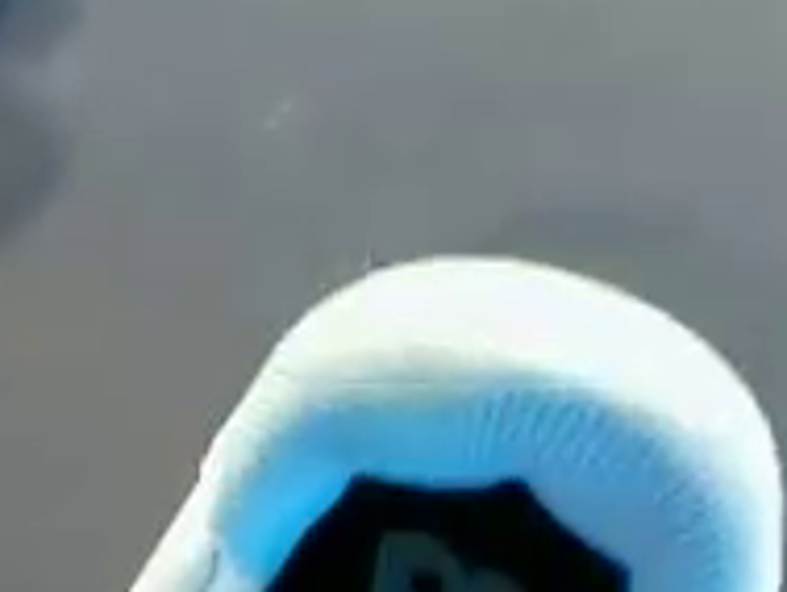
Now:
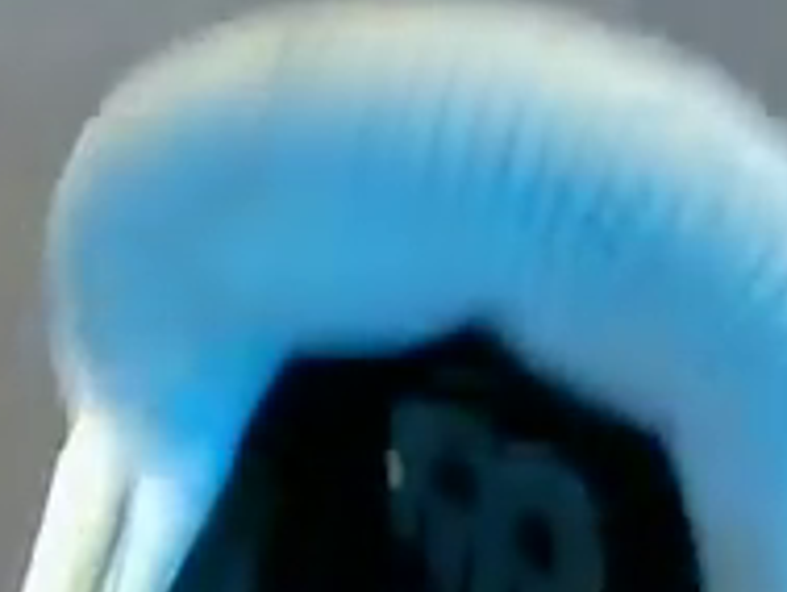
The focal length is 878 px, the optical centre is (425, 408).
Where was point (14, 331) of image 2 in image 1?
[65, 342]
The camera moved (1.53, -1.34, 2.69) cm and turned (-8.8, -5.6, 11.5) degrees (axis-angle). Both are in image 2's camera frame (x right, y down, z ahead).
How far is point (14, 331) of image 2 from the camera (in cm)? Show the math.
Same point in image 1: (65, 342)
Lens distortion: too large to triangulate
Estimated depth ≈ 16.0 cm
